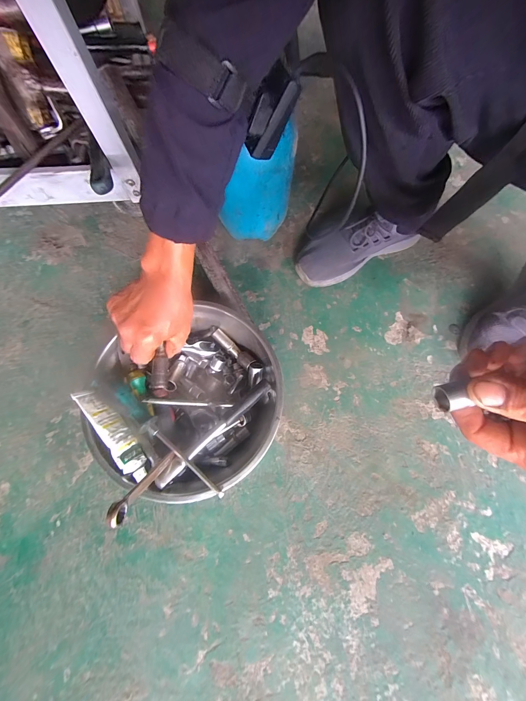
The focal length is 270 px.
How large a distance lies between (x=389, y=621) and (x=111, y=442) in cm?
44.1

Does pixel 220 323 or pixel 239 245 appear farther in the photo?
pixel 239 245

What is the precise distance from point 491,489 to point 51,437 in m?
0.687

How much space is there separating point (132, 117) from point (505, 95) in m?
0.450

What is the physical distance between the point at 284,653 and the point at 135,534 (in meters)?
0.253

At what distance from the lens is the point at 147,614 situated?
36.8 cm

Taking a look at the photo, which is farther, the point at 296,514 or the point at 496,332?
the point at 496,332

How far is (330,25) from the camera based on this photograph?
194mm

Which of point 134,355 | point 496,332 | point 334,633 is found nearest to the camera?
point 134,355

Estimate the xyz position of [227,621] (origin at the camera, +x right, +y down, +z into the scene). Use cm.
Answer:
(-4.8, 36.6, 36.8)

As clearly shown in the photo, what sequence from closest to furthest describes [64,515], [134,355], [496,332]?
[134,355], [64,515], [496,332]

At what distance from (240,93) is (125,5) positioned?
0.537m

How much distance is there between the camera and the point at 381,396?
1.506 ft

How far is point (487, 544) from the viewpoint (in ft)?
1.310

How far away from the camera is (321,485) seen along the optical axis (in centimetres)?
41.8

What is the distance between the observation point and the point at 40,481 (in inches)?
16.05

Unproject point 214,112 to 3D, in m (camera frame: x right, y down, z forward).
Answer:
(-0.040, -0.193, 0.220)

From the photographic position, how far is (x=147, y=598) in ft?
1.222

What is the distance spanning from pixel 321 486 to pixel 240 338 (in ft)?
0.861

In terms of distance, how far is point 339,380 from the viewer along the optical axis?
465 mm

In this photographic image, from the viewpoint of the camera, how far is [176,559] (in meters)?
0.388

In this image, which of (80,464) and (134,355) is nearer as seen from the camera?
(134,355)

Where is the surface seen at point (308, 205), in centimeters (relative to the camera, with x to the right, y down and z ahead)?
(9.4, -30.2, 56.7)
